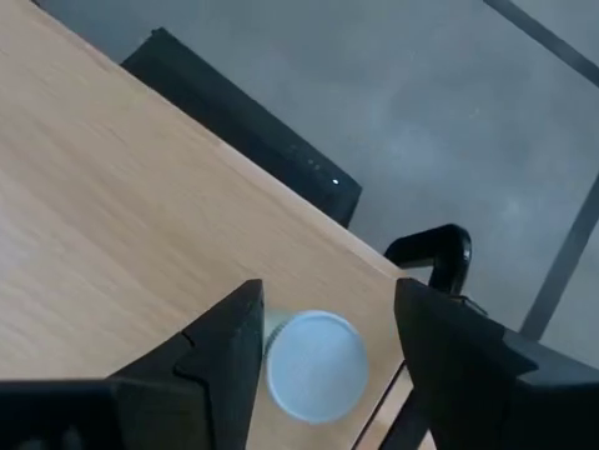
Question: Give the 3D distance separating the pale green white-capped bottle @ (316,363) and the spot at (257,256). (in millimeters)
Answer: 69 mm.

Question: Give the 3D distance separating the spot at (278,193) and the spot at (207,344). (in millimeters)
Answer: 104 mm.

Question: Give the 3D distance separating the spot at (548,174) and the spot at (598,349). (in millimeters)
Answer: 589 mm.

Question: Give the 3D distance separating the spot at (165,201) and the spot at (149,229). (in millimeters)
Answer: 12 mm.

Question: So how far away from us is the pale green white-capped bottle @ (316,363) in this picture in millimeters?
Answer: 98 mm.

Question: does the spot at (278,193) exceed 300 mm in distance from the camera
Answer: No.

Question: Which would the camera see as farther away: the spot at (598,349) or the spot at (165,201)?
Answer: The spot at (598,349).

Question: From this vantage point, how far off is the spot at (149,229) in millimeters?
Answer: 156 mm.

